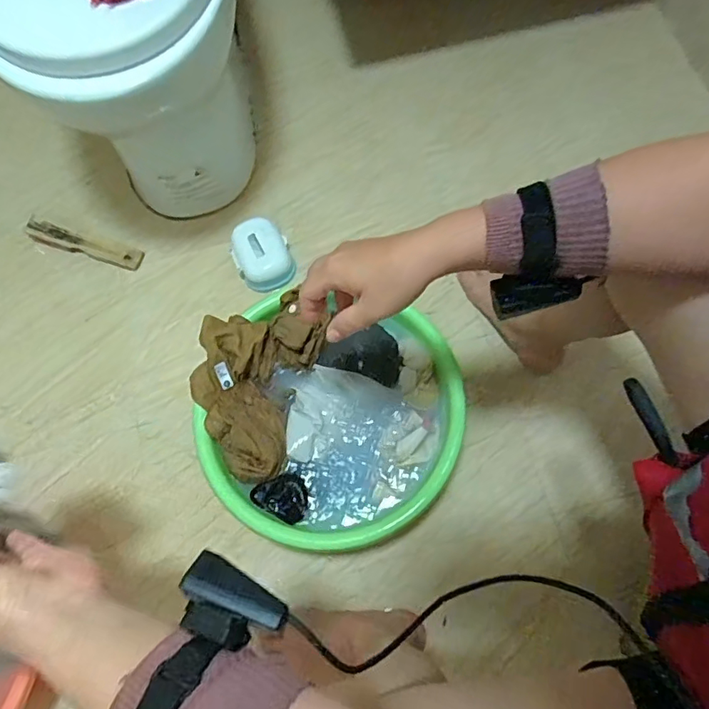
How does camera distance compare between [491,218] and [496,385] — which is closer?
[491,218]

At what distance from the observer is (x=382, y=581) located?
30.32 inches

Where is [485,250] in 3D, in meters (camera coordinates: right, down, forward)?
(0.098, -0.079, 0.382)

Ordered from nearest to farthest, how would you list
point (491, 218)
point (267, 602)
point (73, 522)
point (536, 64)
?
point (267, 602)
point (491, 218)
point (73, 522)
point (536, 64)

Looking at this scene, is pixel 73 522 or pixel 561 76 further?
pixel 561 76

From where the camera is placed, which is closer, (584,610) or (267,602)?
(267,602)

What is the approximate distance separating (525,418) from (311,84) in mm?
814

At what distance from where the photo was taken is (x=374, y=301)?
41.6 centimetres

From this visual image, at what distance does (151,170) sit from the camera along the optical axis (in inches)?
33.87

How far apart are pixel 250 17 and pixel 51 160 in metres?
0.507

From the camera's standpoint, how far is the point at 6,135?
998 mm

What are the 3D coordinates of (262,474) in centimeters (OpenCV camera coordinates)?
(-12.4, 16.1, 69.5)

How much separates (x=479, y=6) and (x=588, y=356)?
0.759 meters

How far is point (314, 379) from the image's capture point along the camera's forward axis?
0.741 metres

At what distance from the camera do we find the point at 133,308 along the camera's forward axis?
3.041 feet

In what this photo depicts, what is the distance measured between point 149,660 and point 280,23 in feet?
3.906

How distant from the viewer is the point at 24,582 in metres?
0.342

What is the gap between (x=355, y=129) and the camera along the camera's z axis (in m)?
1.029

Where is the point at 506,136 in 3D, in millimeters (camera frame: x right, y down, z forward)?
(314, -449, 1042)

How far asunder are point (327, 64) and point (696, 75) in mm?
746

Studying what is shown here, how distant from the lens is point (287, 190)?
100.3 cm

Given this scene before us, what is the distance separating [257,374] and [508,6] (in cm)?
92.3

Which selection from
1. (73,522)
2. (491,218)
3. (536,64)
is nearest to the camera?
(491,218)
